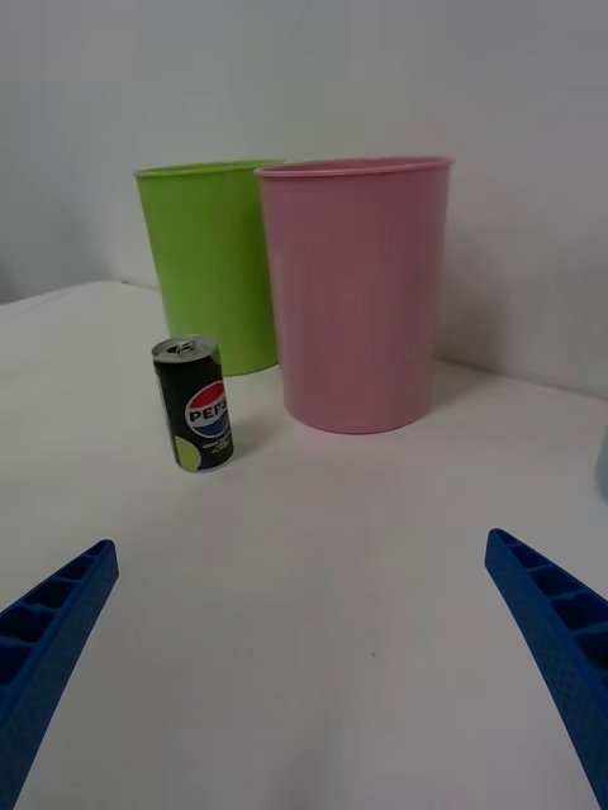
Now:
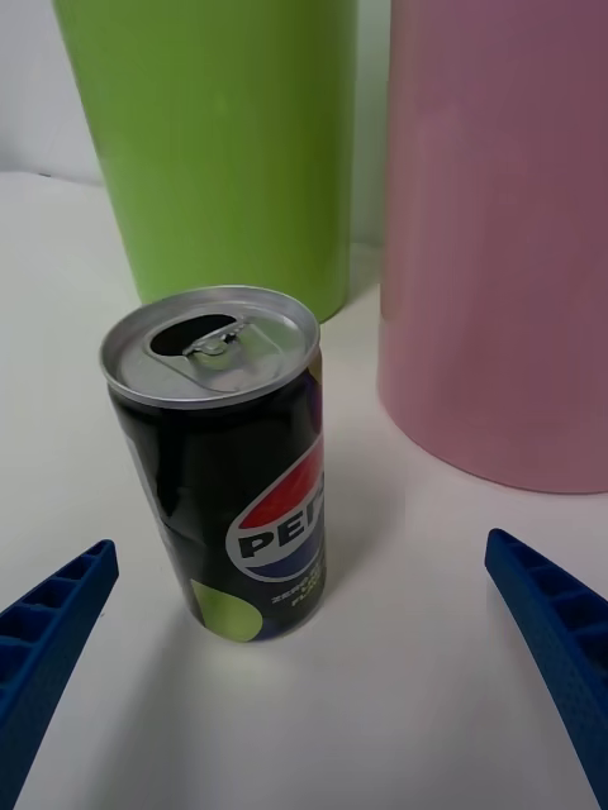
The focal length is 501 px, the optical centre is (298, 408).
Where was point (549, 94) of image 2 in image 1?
[299, 274]
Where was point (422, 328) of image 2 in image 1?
[286, 358]
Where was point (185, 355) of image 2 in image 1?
[176, 351]
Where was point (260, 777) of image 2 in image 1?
[190, 501]
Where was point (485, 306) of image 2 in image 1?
[301, 346]
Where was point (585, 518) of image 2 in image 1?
[354, 442]
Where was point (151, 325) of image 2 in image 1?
[169, 345]
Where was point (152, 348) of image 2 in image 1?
[167, 349]
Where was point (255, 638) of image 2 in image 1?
[198, 468]
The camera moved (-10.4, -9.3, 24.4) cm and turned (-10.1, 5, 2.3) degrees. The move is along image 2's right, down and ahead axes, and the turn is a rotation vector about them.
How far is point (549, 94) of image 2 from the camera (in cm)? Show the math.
Match in image 1: (299, 274)
Lens distortion: too large to triangulate
Depth ≈ 12.7 cm
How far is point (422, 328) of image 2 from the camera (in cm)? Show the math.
Match in image 1: (286, 358)
Lens distortion: small
With the camera's turn undone = (286, 358) rotated by (10.1, -5, -2.3) degrees = (237, 267)
Parallax in x = 237 - 422 = -185 px
Pixels from centre = 237 - 298 = -61 px
Depth = (focal length * move right - pixels from centre * move ahead) / parallax = (501 * (-10.4) - (-61) * 24.4) / (-185) = (-5210.4 - (-1488.4)) / (-185) = -3722 / (-185) = 20.1 cm
